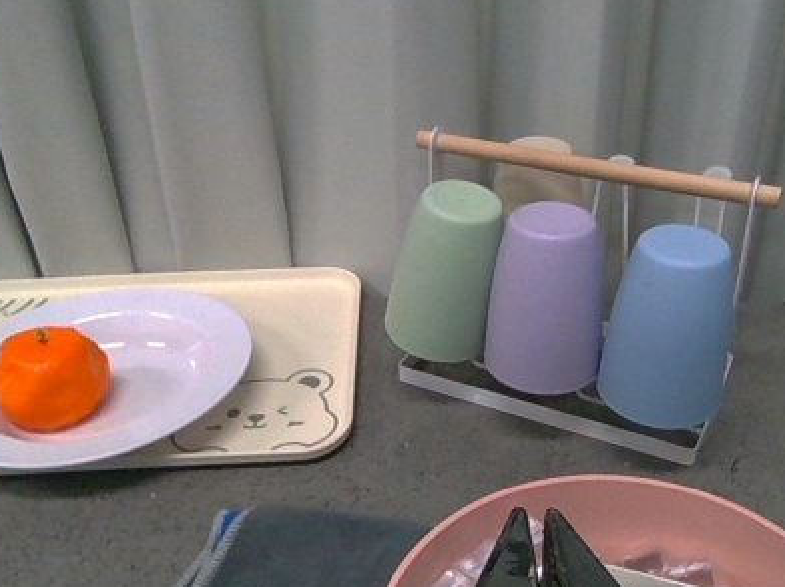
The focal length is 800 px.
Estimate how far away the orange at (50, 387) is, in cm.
56.7
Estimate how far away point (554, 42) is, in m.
0.623
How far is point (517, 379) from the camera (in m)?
0.515
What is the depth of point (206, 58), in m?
0.618
